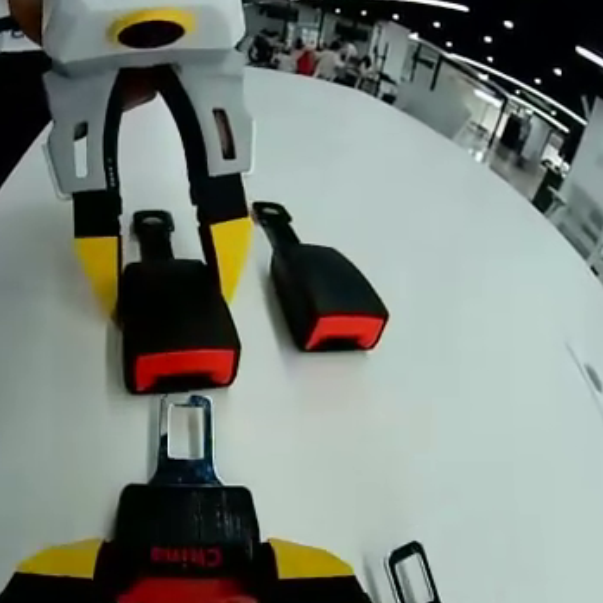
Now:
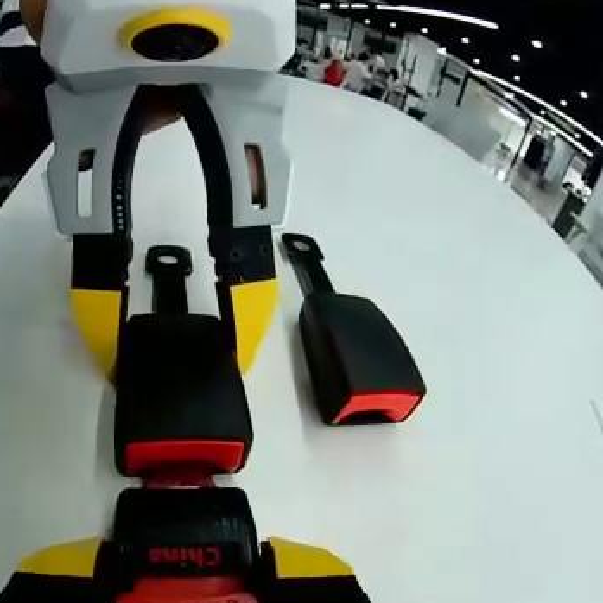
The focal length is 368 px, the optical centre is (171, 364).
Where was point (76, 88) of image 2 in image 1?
[71, 74]
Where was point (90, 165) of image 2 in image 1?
[84, 134]
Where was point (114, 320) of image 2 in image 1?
[114, 264]
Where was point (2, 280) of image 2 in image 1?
[1, 255]
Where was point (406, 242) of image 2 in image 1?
[372, 206]
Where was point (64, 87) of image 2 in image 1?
[60, 73]
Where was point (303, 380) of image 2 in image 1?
[277, 316]
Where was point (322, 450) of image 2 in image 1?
[297, 371]
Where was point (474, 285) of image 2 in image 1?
[441, 242]
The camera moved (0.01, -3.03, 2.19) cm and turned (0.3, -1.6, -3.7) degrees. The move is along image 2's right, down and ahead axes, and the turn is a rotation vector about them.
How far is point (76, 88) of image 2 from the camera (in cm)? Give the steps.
In image 1: (71, 74)
Lens distortion: too large to triangulate
Depth ≈ 10.1 cm
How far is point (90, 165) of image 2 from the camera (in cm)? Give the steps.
In image 1: (84, 134)
Lens distortion: too large to triangulate
Depth ≈ 12.8 cm
